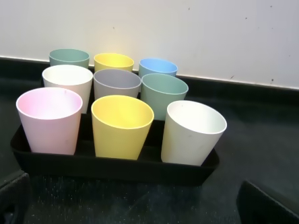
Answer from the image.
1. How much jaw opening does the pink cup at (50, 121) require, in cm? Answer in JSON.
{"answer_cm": 6.8}
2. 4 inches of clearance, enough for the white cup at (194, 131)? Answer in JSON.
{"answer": true}
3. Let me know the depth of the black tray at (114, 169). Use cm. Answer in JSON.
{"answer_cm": 27.5}
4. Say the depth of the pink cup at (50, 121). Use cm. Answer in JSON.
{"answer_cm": 23.4}
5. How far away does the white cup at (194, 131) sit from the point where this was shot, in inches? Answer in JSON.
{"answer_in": 10.0}
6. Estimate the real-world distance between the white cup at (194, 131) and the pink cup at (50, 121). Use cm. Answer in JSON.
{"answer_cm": 16.3}
